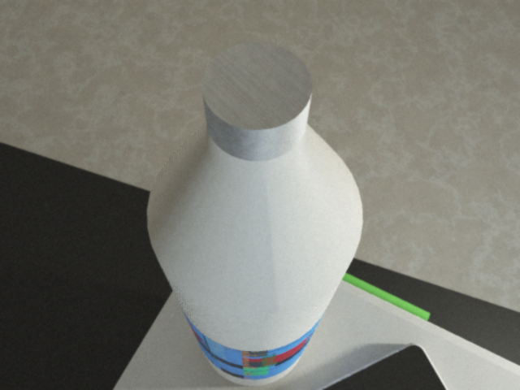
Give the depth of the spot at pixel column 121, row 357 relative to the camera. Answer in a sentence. The spot at pixel column 121, row 357 sits 73.1 cm from the camera.
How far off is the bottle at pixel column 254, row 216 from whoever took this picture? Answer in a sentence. From the viewpoint of this photo, the bottle at pixel column 254, row 216 is 16.1 cm away.
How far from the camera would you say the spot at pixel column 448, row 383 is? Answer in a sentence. The spot at pixel column 448, row 383 has a depth from the camera of 39.8 cm.
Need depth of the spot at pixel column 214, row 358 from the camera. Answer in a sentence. The camera sees the spot at pixel column 214, row 358 at a depth of 32.4 cm.
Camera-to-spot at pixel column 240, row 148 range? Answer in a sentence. From the viewpoint of this photo, the spot at pixel column 240, row 148 is 14.0 cm away.
